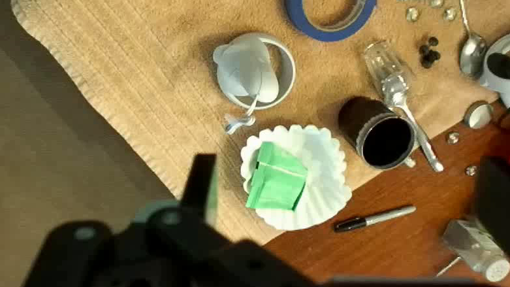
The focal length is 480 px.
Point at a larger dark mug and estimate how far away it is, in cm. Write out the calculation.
Pixel: (379, 133)
Endpoints: (341, 110), (408, 156)
Size in pixels = √((408 - 341)² + (156 - 110)²) = 81 px
Physical size ≈ 10.3 cm
Depth = focal length × physical size / size in pixels = 480 × 10.3 / 81 = 61.0 cm
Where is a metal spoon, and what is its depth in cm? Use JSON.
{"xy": [472, 55], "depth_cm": 65.8}
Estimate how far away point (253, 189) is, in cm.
60.9
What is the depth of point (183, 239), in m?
0.106
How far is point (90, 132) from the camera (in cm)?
138.7
